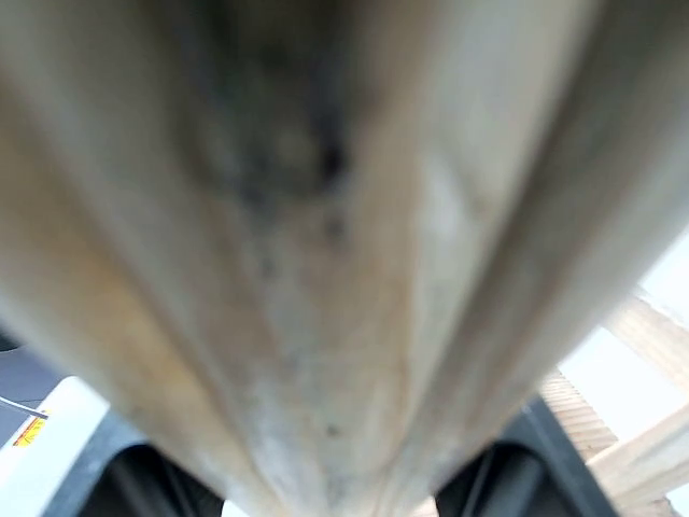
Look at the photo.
[INFO] camera-to-point at column 602, row 55 distance: 3.6 cm
[INFO] the point at column 586, row 57 depth: 3.6 cm
[INFO] lens-to-point at column 357, row 303 distance: 4.9 cm
[INFO] the point at column 170, row 37 depth: 3.5 cm
[INFO] the point at column 357, row 303–the point at column 581, row 333 distance: 3.8 cm
